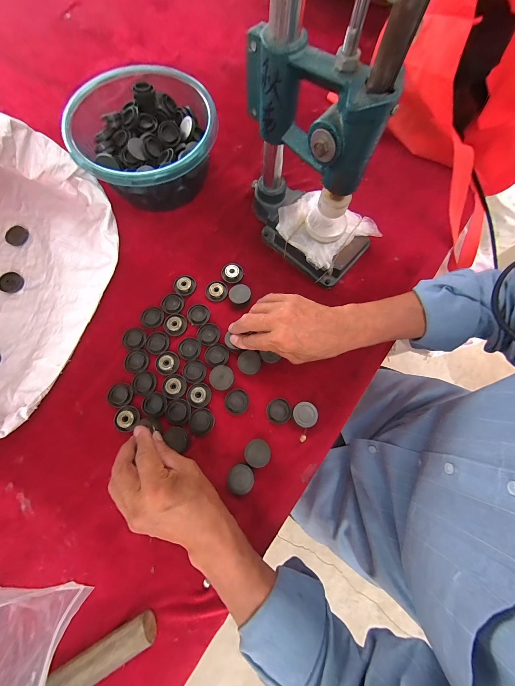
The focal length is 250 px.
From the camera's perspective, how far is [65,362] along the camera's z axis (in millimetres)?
346

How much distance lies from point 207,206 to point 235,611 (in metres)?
0.535

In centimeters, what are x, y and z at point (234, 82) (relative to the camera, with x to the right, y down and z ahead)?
(-4.6, -51.6, 49.4)

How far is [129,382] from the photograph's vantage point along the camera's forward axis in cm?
34.7

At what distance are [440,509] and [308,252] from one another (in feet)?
1.134

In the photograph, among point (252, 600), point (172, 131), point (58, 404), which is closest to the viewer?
point (252, 600)

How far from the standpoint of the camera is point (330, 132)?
0.779 feet

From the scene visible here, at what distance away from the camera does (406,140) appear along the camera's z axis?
17.85 inches

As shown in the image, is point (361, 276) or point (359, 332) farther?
point (361, 276)

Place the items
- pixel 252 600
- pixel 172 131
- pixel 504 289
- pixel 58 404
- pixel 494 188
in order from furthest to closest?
pixel 494 188
pixel 172 131
pixel 58 404
pixel 504 289
pixel 252 600

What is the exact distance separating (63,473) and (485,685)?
0.431m

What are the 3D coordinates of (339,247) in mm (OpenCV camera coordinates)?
(123, -143, 375)

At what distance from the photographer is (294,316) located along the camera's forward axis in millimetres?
286

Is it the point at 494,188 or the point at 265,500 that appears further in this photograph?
the point at 494,188

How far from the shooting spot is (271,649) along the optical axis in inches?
9.00

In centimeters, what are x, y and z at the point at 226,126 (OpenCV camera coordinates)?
(-5.8, -40.5, 46.6)

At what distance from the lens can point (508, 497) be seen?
8.15 inches

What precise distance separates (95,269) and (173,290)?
121 millimetres

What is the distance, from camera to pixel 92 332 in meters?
0.361

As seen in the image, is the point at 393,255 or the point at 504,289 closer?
the point at 504,289

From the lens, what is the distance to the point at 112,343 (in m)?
0.360

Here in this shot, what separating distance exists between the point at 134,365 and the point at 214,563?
252 millimetres

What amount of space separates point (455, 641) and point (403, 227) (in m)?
0.470
